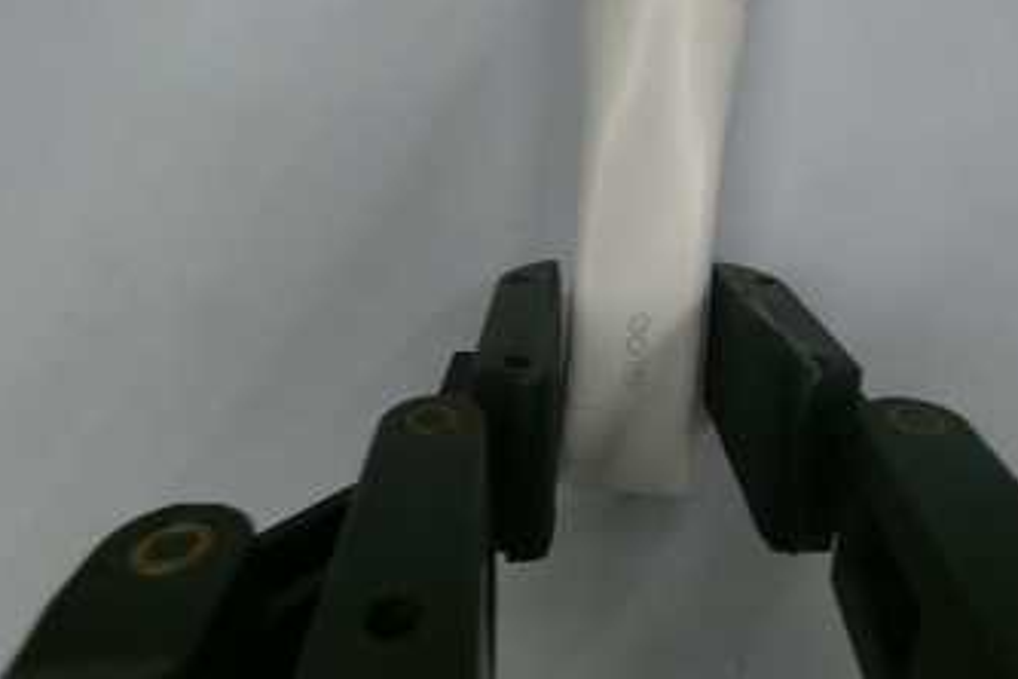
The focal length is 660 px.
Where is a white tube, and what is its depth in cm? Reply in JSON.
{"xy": [652, 237], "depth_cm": 9.3}
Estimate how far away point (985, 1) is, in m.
0.107
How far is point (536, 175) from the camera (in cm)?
11.3
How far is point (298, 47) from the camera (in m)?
0.115
